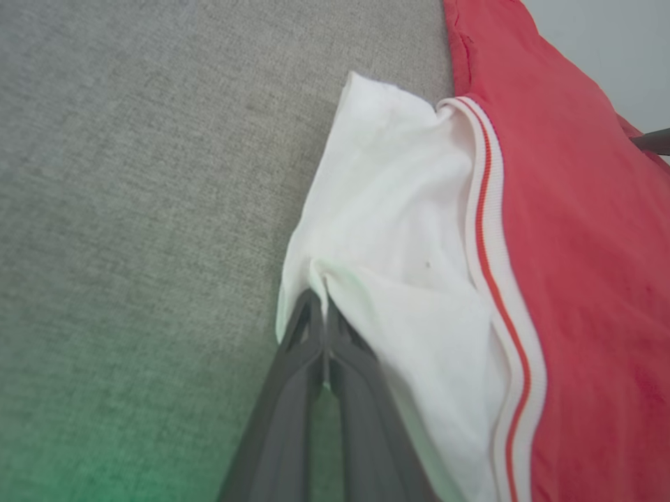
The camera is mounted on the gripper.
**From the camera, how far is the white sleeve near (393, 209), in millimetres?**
115 millimetres or so.

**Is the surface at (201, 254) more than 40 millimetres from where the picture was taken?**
Yes.

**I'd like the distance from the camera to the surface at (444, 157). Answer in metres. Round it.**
Somewhere near 0.13 metres.

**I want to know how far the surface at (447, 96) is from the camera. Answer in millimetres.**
About 156 millimetres from the camera.

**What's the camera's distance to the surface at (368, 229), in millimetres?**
Somewhere near 109 millimetres.

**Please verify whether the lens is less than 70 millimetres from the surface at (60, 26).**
No.

